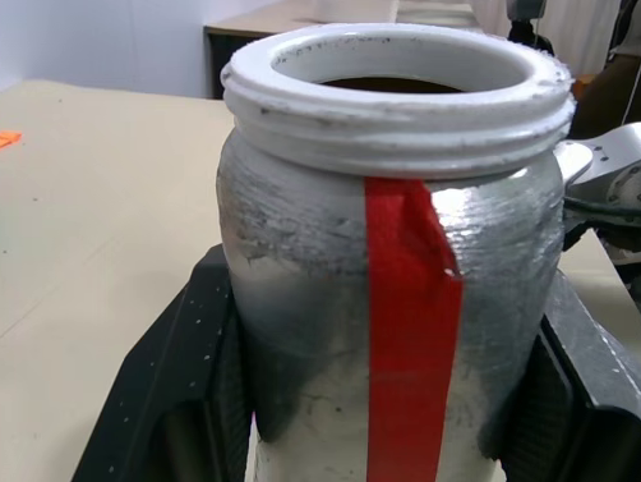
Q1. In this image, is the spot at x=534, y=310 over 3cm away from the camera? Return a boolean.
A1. True

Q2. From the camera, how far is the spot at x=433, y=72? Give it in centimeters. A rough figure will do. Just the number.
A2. 7

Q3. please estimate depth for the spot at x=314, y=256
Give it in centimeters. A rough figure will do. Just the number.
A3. 6

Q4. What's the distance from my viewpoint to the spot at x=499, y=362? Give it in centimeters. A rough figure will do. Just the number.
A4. 6

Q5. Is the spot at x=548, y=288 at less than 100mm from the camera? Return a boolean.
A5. True

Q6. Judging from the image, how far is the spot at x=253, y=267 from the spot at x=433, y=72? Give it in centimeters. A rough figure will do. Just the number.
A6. 4

